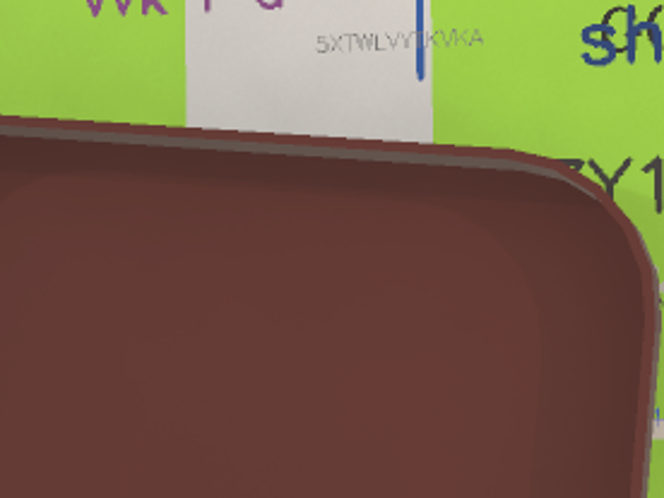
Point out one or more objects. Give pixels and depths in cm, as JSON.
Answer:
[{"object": "tray", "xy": [179, 487], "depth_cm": 26.7}]

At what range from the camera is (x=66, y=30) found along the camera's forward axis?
28.5 cm

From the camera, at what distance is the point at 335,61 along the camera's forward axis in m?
0.267

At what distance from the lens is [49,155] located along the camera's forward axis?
28.1cm

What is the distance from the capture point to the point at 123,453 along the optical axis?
272mm

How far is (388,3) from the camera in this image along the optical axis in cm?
26.5

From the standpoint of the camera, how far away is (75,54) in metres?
0.284
